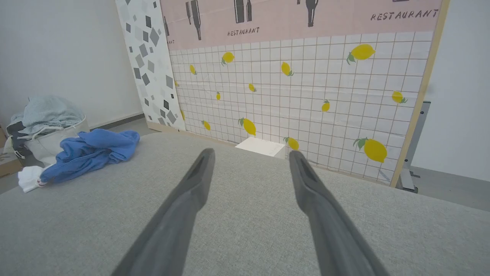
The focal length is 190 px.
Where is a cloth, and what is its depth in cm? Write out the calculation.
Position in the image: (102, 147)
Opposite edges: (81, 131), (94, 170)
Size in the image = sqrt((94 - 81)**2 + (170 - 131)**2) = 41 px
Physical size ~ 8.6 cm
Distance from the camera = focal length * physical size / size in the image = 190 * 8.6 / 41 = 39.9 cm
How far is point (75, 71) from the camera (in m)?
1.533
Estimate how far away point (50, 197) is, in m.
0.335
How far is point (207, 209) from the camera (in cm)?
27.6
